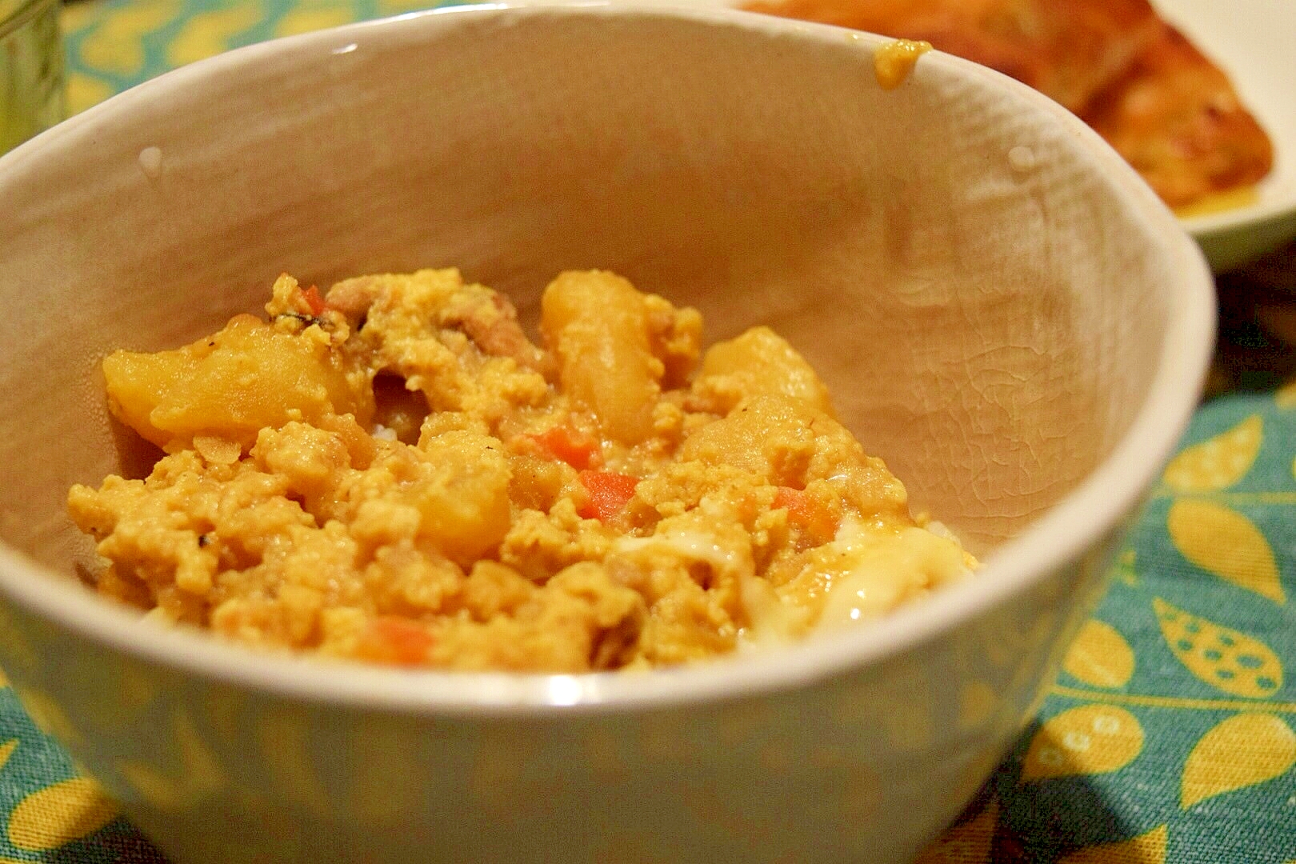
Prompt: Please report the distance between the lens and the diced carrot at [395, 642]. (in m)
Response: Close to 0.190 m.

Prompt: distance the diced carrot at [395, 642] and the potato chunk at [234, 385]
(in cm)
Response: My estimate is 5.6 cm.

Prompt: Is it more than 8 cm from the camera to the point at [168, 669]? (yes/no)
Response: Yes.

